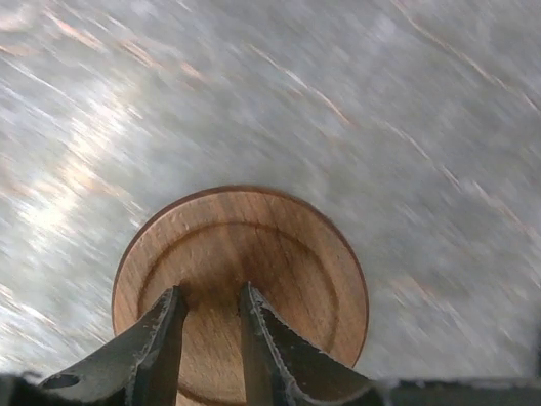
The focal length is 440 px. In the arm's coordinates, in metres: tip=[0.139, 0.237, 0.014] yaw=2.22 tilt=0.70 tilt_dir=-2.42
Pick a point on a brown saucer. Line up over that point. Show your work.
Brown saucer: at (237, 235)
Where the gripper would land: (211, 293)
Error right in the picture ≈ 0.009 m
Error up in the picture ≈ 0.020 m
Picture right, in the arm's axes = (cos(yaw), sin(yaw)) = (cos(2.22), sin(2.22)) = (-0.605, 0.797)
Picture up, in the arm's axes = (-sin(yaw), cos(yaw)) = (-0.797, -0.605)
Move = error right · picture right + error up · picture up = 0.009 · (-0.605, 0.797) + 0.020 · (-0.797, -0.605) = (-0.021, -0.005) m
Goal = tip + move = (0.139, 0.237) + (-0.021, -0.005) = (0.118, 0.232) m
Length of the move = √((-0.021)² + (-0.005)²) = 0.022 m
Lined up before moving (within 0.02 m)? 0.022 ≥ 0.02, so no
